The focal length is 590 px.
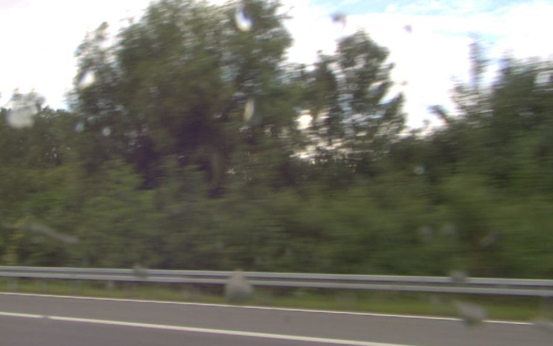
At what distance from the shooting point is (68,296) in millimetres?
15442

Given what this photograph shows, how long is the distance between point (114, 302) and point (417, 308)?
7.01 meters

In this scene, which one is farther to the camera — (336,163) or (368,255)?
(336,163)

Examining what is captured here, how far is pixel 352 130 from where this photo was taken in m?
31.9

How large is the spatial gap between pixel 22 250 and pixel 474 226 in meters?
14.9

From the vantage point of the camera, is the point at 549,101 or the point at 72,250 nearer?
the point at 72,250

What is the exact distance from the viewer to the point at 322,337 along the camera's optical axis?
924cm

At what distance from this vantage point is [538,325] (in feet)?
37.7

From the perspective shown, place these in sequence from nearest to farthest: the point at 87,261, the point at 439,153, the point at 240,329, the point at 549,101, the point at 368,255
the point at 240,329 → the point at 368,255 → the point at 87,261 → the point at 549,101 → the point at 439,153

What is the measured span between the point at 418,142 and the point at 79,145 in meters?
16.6

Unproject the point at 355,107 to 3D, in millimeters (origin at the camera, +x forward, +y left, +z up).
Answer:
(32182, -3893, 3134)

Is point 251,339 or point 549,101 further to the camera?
point 549,101

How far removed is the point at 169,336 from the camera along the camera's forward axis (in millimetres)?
8936

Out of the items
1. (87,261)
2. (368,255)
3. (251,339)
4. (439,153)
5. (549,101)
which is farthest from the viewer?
(439,153)

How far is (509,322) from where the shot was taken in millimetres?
11764

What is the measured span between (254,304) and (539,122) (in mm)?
17018

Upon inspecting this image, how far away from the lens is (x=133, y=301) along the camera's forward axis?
14090mm

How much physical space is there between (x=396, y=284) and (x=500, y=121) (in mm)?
14680

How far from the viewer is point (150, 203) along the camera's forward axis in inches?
791

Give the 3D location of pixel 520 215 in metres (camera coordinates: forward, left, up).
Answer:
(17.12, -6.32, -1.15)

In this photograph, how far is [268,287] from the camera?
16513 mm

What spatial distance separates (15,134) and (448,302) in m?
19.6

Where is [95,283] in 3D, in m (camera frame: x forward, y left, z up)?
(19.61, 6.23, -3.63)
